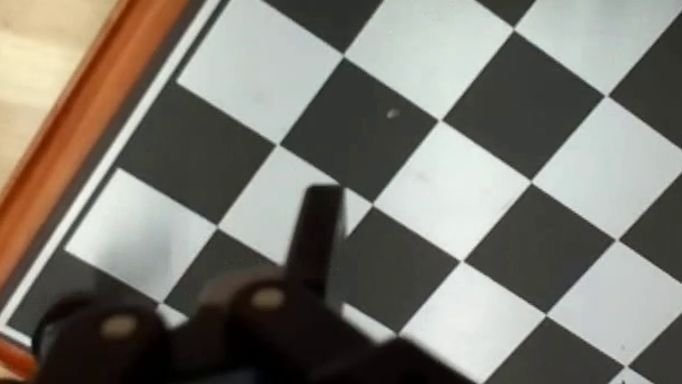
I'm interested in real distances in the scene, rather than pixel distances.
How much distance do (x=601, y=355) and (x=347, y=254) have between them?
104mm

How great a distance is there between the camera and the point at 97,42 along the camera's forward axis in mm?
279

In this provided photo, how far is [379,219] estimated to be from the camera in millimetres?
290

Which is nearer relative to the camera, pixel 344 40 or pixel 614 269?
pixel 344 40

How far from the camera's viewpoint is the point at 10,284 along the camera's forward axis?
1.042 ft

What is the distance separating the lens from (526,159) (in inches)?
10.82

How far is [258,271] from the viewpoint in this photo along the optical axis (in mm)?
303

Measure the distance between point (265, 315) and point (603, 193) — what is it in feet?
0.636

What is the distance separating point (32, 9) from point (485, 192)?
0.168 metres

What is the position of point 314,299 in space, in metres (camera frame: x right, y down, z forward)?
(-0.003, 0.015, 0.116)

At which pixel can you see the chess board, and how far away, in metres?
(564,86), 0.262 metres

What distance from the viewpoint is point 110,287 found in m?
0.312

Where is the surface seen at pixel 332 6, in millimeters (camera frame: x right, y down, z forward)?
(-3, -60, 259)

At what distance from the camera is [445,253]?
293mm

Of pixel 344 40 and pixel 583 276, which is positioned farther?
pixel 583 276

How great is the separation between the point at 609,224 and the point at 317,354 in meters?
0.203

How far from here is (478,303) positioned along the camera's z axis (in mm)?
301
